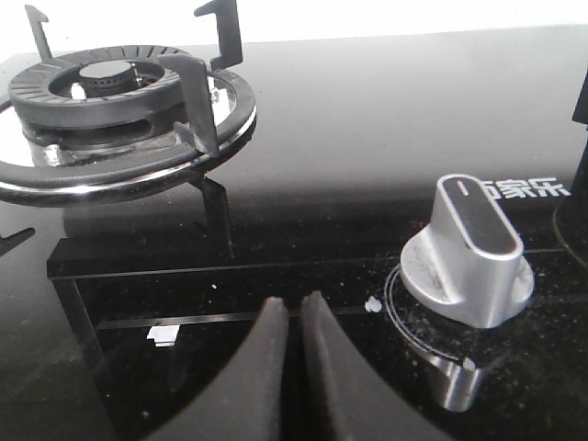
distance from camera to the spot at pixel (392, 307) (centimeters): 16
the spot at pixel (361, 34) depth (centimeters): 55
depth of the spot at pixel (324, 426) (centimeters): 6
